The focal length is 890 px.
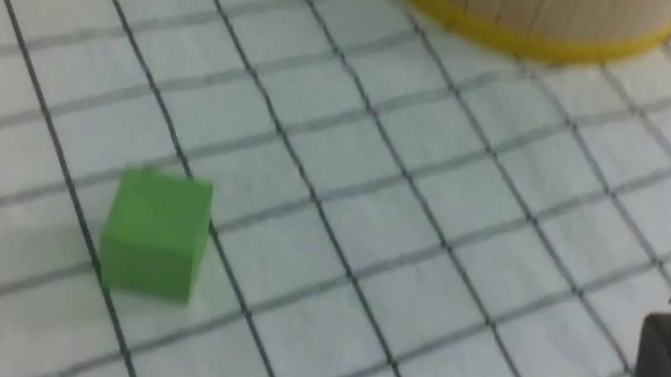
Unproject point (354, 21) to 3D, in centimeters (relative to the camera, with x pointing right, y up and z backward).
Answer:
(1.0, 9.1, -47.8)

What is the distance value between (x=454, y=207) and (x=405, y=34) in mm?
112

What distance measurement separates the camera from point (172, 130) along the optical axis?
41.1 centimetres

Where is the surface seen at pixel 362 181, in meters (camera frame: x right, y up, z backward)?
(0.013, 0.003, -0.418)

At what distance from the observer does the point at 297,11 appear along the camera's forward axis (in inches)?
18.65

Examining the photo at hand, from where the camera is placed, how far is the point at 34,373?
13.20 inches

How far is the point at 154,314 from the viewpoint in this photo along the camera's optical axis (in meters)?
0.358

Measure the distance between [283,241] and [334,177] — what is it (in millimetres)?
45

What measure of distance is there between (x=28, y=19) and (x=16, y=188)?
97 millimetres

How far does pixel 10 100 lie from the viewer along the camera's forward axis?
1.321ft

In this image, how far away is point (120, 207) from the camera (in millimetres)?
340

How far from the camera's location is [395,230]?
406 millimetres

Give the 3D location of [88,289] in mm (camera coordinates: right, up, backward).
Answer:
(-97, -40, -358)

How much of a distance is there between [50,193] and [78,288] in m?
0.047

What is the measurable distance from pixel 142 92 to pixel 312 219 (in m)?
0.101

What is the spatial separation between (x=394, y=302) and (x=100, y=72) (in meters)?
0.175

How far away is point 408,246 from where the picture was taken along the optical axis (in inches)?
15.82

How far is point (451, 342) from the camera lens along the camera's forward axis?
0.376 metres

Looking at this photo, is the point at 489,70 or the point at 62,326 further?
the point at 489,70

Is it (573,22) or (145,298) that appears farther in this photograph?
(573,22)

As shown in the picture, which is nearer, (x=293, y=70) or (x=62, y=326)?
(x=62, y=326)
